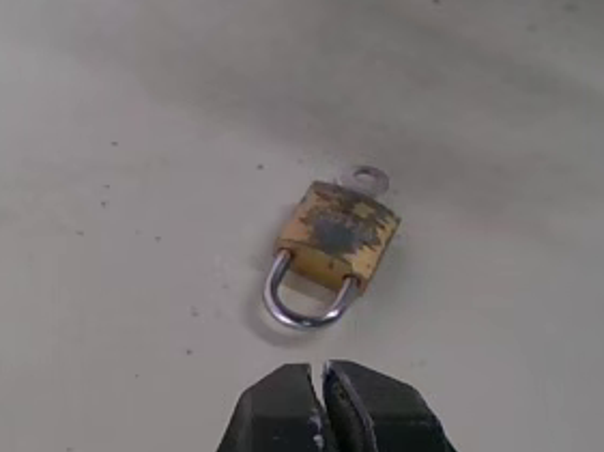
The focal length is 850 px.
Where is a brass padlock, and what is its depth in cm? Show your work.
Pixel: (336, 237)
Opposite edges: (287, 225), (374, 269)
Size in the image = √((374 - 287)² + (269 - 225)²) = 97 px
True size ≈ 2.2 cm
Depth = focal length × true size / size in the image = 850 × 2.2 / 97 = 19.3 cm
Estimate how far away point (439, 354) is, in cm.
18.5
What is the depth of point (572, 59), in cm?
25.6
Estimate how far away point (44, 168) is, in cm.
20.2
